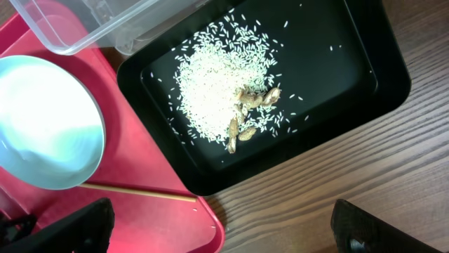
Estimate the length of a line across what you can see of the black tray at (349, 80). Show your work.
Real size ≈ 27.4 cm
Edge pixels: (147, 128), (385, 15)
Size in pixels = √((385 - 147)² + (128 - 15)²) = 263 px
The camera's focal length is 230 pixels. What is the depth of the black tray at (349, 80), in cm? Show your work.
Distance = focal length · real size / size in pixels = 230 · 27.4 / 263 = 24.0 cm
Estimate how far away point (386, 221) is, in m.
0.317
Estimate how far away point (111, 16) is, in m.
0.266
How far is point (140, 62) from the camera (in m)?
0.269
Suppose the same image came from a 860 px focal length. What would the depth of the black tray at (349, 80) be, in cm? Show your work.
Distance = focal length · real size / size in pixels = 860 · 27.4 / 263 = 89.6 cm
